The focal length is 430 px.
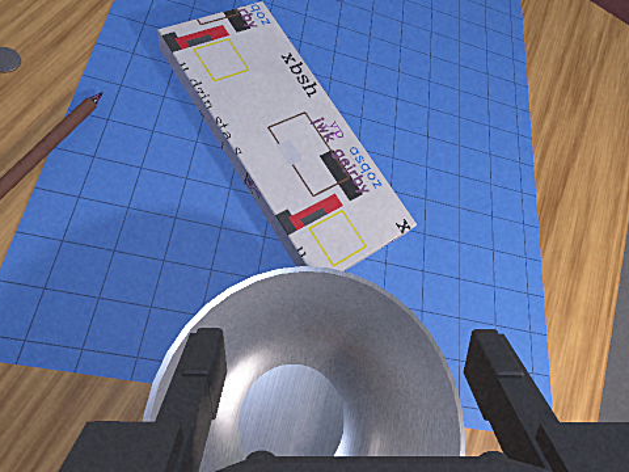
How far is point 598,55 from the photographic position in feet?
1.653

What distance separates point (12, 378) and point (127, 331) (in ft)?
0.215

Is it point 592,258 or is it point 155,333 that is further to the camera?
point 592,258

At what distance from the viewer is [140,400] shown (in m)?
0.263

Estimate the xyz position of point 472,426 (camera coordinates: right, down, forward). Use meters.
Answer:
(0.114, 0.138, 0.311)

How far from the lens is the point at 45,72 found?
0.319 metres

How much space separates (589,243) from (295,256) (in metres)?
0.286

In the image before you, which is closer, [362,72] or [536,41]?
[362,72]

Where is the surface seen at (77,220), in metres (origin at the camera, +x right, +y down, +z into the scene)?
(-0.159, -0.010, 0.289)

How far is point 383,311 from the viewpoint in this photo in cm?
26.9

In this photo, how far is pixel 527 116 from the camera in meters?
0.437

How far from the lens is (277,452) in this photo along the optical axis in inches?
10.57

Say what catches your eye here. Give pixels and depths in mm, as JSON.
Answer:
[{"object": "pen", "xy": [20, 169], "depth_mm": 282}, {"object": "coin", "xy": [3, 59], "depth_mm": 312}, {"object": "bowl", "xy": [321, 373], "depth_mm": 292}, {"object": "box", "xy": [285, 138], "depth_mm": 327}]

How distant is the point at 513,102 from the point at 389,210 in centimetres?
21.4

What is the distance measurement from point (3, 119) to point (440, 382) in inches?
13.40

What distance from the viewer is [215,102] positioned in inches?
12.68

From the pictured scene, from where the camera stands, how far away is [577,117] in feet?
1.500

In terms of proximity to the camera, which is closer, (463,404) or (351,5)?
(463,404)
